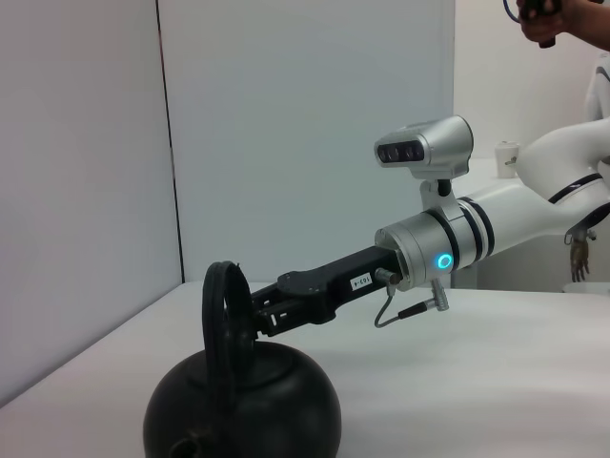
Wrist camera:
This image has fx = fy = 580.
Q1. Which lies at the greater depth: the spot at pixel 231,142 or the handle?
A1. The spot at pixel 231,142.

